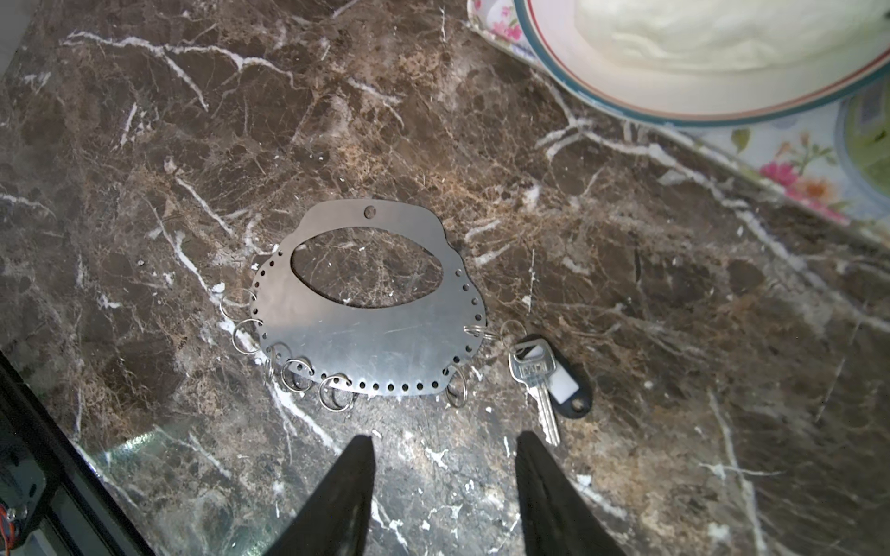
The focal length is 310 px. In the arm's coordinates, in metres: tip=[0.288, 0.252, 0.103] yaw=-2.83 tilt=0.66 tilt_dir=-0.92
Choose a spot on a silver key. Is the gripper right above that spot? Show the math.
Silver key: pixel (533, 369)
Where the gripper would land: (485, 394)
Error right in the image ≈ 0.028 m
Error up in the image ≈ 0.014 m
Image right, in the arm's axes = (cos(yaw), sin(yaw)) = (cos(-2.83), sin(-2.83)) = (-0.952, -0.307)
Image up, in the arm's axes = (-sin(yaw), cos(yaw)) = (0.307, -0.952)
Move = error right × image right + error up × image up = 0.028 × (-0.952, -0.307) + 0.014 × (0.307, -0.952) = (-0.022, -0.022) m
Goal = tip + move = (0.288, 0.252) + (-0.022, -0.022) = (0.266, 0.230) m
Length of the move = √((-0.022)² + (-0.022)²) = 0.031 m
Lined up (within 0.02 m)? 0.031 ≥ 0.02, so no
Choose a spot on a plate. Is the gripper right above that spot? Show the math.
Plate: pixel (647, 95)
Where the gripper would land: (485, 394)
Error right in the image ≈ 0.086 m
Error up in the image ≈ 0.144 m
Image right, in the arm's axes = (cos(yaw), sin(yaw)) = (cos(-2.83), sin(-2.83)) = (-0.952, -0.307)
Image up, in the arm's axes = (-sin(yaw), cos(yaw)) = (0.307, -0.952)
Move = error right × image right + error up × image up = 0.086 × (-0.952, -0.307) + 0.144 × (0.307, -0.952) = (-0.038, -0.163) m
Goal = tip + move = (0.288, 0.252) + (-0.038, -0.163) = (0.250, 0.089) m
Length of the move = √((-0.038)² + (-0.163)²) = 0.167 m
Lined up (within 0.02 m)? 0.167 ≥ 0.02, so no
